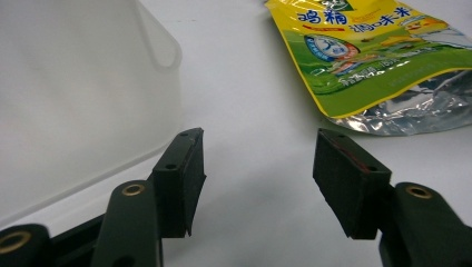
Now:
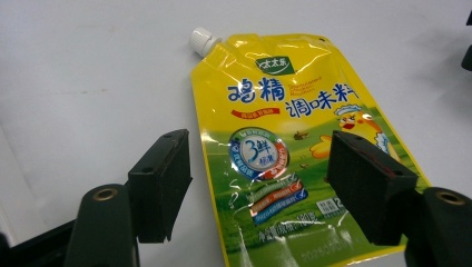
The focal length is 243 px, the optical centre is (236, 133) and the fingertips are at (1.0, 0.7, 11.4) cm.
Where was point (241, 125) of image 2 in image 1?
[312, 32]
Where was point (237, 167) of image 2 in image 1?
[314, 52]
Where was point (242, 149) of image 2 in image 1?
[316, 42]
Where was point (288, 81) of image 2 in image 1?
[349, 14]
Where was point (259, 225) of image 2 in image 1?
[342, 77]
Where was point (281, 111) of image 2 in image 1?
[345, 30]
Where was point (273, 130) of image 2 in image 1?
[341, 38]
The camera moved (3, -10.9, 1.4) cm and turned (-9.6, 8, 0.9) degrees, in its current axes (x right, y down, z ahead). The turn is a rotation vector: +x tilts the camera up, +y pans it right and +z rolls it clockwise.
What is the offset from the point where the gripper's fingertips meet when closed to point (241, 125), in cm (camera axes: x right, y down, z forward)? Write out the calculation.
Same point in image 1: (312, 32)
Lens distortion: small
Corrected for the turn = (312, 32) rotated by (9.6, -8, -0.9) degrees = (279, -16)
Disparity in y = -16 - 125 = -141 px
Pixels from centre = -16 - 133 = -149 px
Depth = (focal length * move down - pixels from centre * move ahead) / disparity = (243 * (-10.9) - (-149) * 1.4) / (-141) = (-2648.7 - (-208.6)) / (-141) = -2440.1 / (-141) = 17.3 cm
Right of the camera = (x - centre x) * depth / focal length = (241 - 236) * 17.3 / 243 = 0.4 cm
Down from the camera = (y - centre y) * depth / focal length = (125 - 133) * 17.3 / 243 = -0.6 cm
From the fingertips = (right, down, depth) - fingertips = (0.4, -0.6, 17.3) - (1.0, 0.7, 11.4) = (-0.6, -1.3, 5.9) cm
Is that point where the fingertips would close? no
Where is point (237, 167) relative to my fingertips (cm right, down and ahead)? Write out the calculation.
Same point in image 1: (314, 52)
Lens distortion: small
Corrected for the turn = (314, 52) rotated by (9.6, -8, -0.9) degrees = (281, 6)
Disparity in y = 6 - 167 = -161 px
Pixels from centre = 6 - 133 = -127 px
Depth = (focal length * move down - pixels from centre * move ahead) / disparity = (243 * (-10.9) - (-127) * 1.4) / (-161) = (-2648.7 - (-177.8)) / (-161) = -2470.9 / (-161) = 15.3 cm
Right of the camera = (x - centre x) * depth / focal length = (237 - 236) * 15.3 / 243 = 0.1 cm
Down from the camera = (y - centre y) * depth / focal length = (167 - 133) * 15.3 / 243 = 2.1 cm
From the fingertips = (right, down, depth) - fingertips = (0.1, 2.1, 15.3) - (1.0, 0.7, 11.4) = (-0.9, 1.4, 3.9) cm
Is that point where the fingertips would close? no
